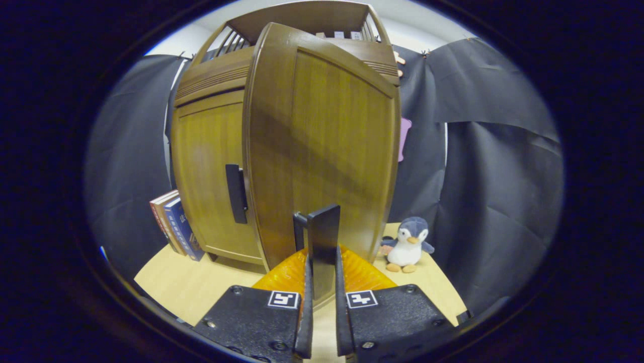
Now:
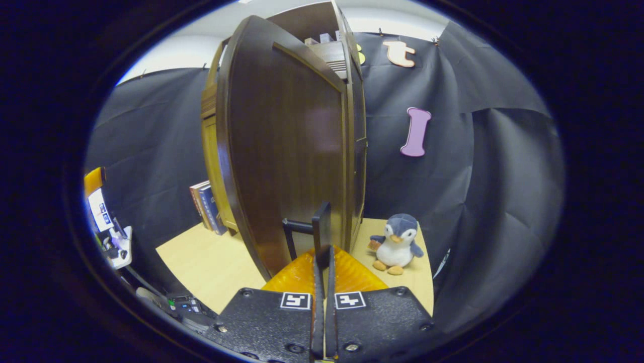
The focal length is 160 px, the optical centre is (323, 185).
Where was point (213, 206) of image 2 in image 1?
[184, 227]
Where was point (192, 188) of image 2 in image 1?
[153, 204]
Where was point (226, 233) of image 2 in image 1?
[204, 258]
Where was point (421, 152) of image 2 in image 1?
[401, 158]
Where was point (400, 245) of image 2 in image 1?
[415, 245]
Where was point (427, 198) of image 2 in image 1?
[405, 200]
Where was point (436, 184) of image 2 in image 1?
[413, 187]
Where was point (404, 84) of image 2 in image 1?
hidden
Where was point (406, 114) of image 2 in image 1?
hidden
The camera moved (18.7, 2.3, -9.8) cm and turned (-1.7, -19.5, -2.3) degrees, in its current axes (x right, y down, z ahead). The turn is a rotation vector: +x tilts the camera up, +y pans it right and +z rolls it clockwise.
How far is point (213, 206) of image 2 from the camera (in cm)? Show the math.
Same point in image 1: (184, 227)
Lens distortion: too large to triangulate
Estimated depth ≈ 62.8 cm
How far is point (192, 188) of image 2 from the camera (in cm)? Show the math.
Same point in image 1: (153, 204)
Lens distortion: too large to triangulate
Estimated depth ≈ 59.9 cm
